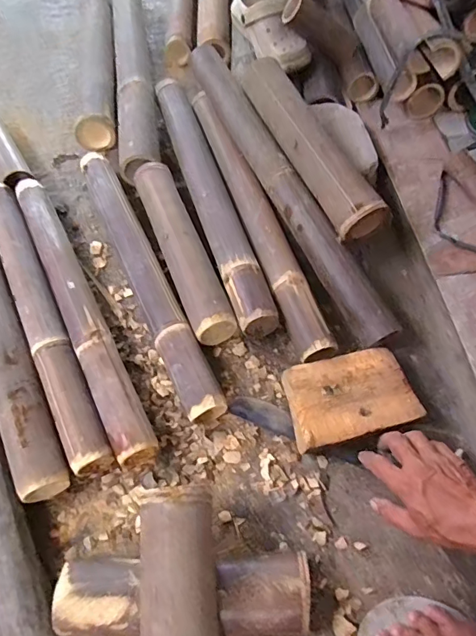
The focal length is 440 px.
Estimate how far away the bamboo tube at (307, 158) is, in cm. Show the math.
Edge pixels: (256, 59), (370, 233)
Real size ≈ 35.1 cm
Size in pixels = √((370 - 256)² + (233 - 59)²) = 208 px
Depth = focal length × real size / size in pixels = 440 × 35.1 / 208 = 74.2 cm
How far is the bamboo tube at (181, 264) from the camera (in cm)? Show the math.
Edge pixels: (145, 163), (222, 342)
Real size ≈ 32.4 cm
Size in pixels = √((222 - 145)² + (342 - 163)²) = 195 px
Depth = focal length × real size / size in pixels = 440 × 32.4 / 195 = 73.1 cm
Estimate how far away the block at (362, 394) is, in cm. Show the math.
Edge pixels: (289, 412), (406, 378)
Real size ≈ 16.8 cm
Size in pixels = √((406 - 289)² + (412 - 378)²) = 122 px
Depth = focal length × real size / size in pixels = 440 × 16.8 / 122 = 60.6 cm
